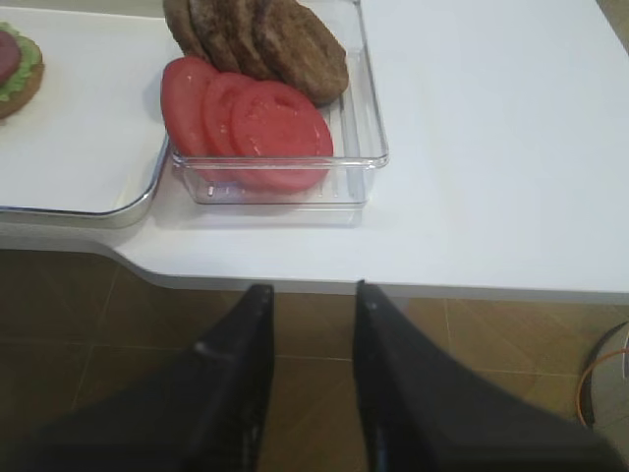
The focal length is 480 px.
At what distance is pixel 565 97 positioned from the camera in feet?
1.378

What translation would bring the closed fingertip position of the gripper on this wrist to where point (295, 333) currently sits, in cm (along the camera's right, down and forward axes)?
(-5.4, 25.2, 105.7)

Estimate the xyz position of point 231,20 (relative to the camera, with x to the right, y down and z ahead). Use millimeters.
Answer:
(-61, -143, 344)

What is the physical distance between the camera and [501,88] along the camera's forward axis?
422mm

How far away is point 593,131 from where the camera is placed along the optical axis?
39.8 cm

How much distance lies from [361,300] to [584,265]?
10.56 inches

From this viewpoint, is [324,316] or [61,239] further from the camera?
[324,316]

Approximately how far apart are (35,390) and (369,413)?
46.89 inches

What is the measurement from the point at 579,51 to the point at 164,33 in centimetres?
38.7

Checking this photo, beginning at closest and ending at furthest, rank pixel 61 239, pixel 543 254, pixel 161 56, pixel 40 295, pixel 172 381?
pixel 172 381
pixel 61 239
pixel 543 254
pixel 161 56
pixel 40 295

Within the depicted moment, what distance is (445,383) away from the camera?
73mm

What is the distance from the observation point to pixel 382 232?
32.3 cm

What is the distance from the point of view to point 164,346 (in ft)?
3.724

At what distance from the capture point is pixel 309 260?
1.004ft

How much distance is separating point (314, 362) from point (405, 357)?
1.106 meters

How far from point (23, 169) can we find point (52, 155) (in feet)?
0.067

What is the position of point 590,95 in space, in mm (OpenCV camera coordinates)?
(239, -110, 424)

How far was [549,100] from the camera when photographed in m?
0.417

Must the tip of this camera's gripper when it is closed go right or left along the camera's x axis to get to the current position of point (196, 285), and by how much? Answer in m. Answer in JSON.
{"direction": "left", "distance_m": 0.075}

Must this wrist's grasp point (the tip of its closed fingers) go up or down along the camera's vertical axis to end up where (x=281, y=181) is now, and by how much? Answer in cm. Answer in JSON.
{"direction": "up", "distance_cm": 5.1}

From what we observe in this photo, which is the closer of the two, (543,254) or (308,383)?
(543,254)

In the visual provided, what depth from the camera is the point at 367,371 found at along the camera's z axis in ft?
0.332

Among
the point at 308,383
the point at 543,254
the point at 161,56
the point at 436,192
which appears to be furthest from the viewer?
the point at 308,383

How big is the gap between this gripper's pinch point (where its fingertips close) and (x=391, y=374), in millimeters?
47

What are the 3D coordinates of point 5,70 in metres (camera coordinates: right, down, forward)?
(-0.222, -0.107, 0.344)

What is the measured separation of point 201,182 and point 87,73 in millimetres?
171
